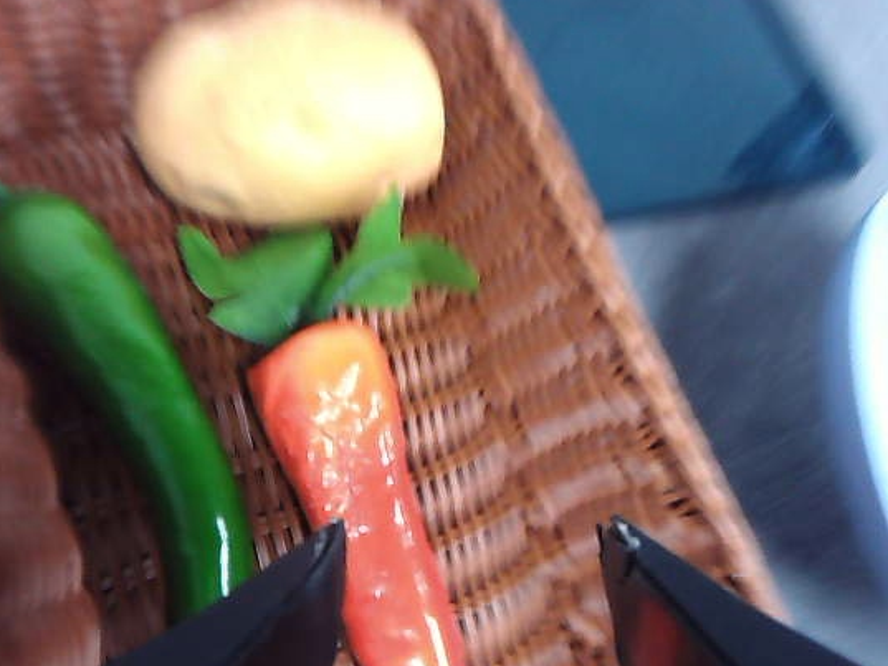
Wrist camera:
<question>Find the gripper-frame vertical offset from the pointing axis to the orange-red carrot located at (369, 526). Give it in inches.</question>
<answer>1.3 inches down</answer>
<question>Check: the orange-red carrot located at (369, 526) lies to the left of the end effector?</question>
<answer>yes</answer>
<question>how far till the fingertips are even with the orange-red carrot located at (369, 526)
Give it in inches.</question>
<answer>approximately 2.5 inches</answer>
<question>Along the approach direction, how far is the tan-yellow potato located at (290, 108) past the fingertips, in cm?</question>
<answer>approximately 11.1 centimeters</answer>
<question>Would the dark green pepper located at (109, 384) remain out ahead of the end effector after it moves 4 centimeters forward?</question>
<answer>yes</answer>
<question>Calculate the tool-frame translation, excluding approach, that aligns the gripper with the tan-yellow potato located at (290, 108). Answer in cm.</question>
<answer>5.2 centimeters left, 7.3 centimeters up</answer>
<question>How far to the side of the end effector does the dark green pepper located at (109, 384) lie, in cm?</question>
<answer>9.4 centimeters left</answer>
